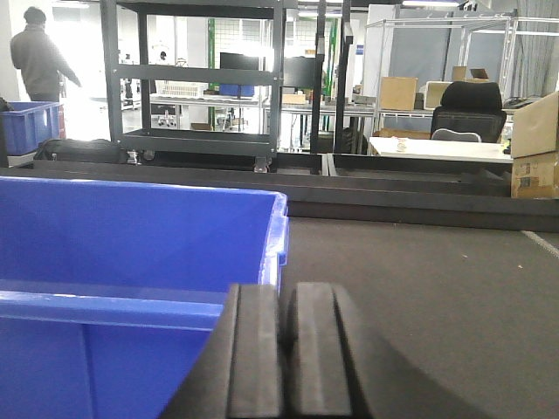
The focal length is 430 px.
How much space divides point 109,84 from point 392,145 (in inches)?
63.16

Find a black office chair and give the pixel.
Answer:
(472, 108)

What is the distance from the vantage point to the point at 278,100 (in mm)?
1707

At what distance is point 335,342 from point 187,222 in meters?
0.582

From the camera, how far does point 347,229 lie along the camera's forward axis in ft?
3.285

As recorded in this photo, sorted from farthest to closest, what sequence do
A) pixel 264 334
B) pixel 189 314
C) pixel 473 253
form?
pixel 473 253 → pixel 189 314 → pixel 264 334

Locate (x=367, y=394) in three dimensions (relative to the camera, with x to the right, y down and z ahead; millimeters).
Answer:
(14, 32, 70)

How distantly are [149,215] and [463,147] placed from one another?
2.310 m

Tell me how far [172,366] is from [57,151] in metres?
1.416

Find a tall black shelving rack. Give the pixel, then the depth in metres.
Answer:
[210,78], 1.651 metres

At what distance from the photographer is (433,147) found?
2.555m

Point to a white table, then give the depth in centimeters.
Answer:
(437, 148), 252.1 centimeters

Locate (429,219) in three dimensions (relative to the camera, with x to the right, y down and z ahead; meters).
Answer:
(0.364, 0.058, 1.048)

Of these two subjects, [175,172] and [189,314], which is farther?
[175,172]

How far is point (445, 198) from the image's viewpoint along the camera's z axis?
1.020 m

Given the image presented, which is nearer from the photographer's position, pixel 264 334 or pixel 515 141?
pixel 264 334

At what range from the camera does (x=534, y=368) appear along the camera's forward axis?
1.771 ft

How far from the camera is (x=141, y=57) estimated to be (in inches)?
83.05

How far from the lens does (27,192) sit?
64.9cm

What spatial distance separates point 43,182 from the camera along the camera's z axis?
2.087ft

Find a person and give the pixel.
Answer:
[39,52]
